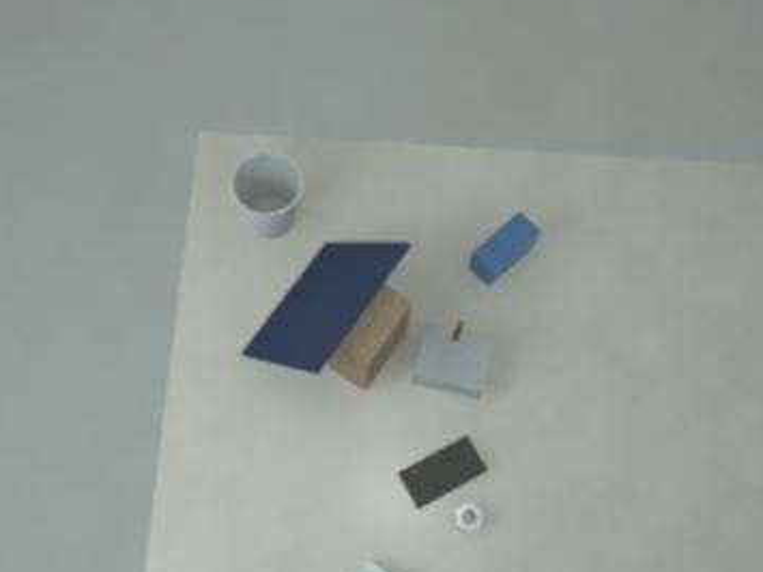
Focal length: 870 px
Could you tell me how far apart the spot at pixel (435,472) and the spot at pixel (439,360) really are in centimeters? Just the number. 11.8
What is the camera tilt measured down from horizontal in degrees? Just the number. 67
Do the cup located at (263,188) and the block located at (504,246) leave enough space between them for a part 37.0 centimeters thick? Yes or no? No.
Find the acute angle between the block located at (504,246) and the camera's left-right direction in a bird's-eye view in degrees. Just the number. 43
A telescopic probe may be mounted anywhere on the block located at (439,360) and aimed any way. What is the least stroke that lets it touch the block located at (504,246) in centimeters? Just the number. 7.1
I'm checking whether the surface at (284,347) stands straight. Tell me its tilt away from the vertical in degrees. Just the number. 41
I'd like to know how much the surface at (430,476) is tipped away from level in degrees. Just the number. 1
